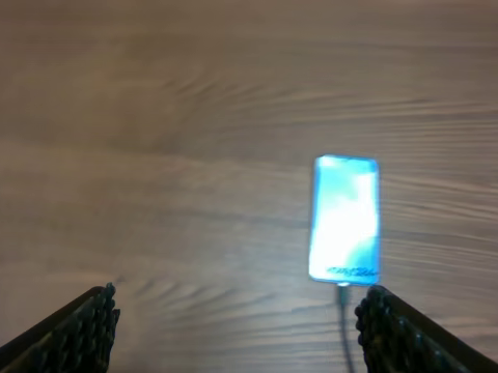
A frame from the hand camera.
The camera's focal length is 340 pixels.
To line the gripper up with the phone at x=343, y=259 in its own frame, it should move 5.5 in to the right and 7.0 in down.
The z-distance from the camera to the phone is 15.6 in.
